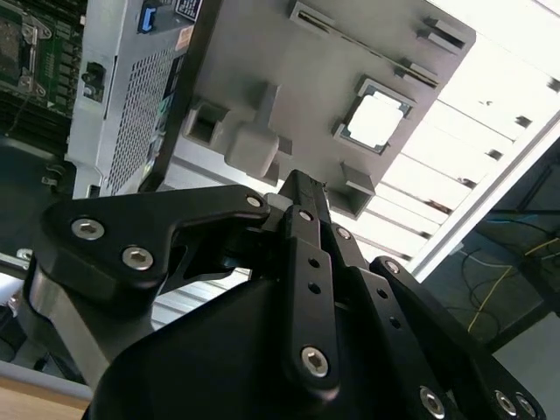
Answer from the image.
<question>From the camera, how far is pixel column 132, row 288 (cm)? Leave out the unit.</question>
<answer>6.6</answer>
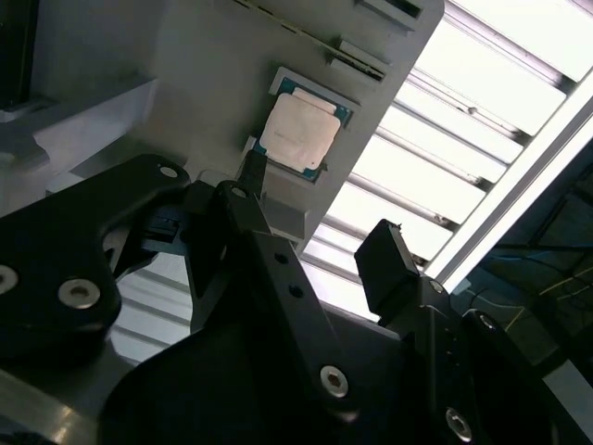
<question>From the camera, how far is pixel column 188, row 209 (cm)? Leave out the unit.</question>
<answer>10.2</answer>
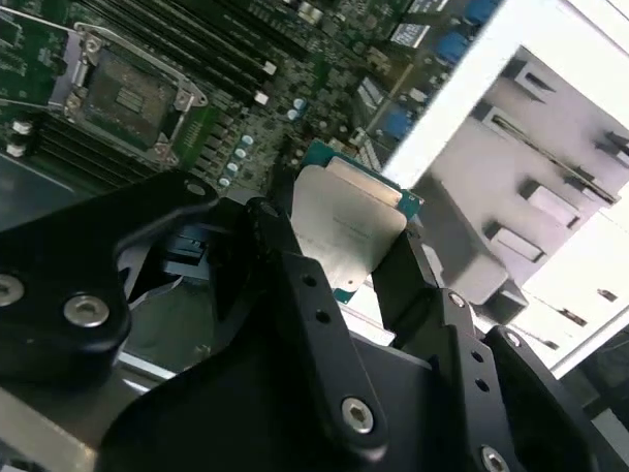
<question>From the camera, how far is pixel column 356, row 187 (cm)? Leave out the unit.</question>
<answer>13.8</answer>
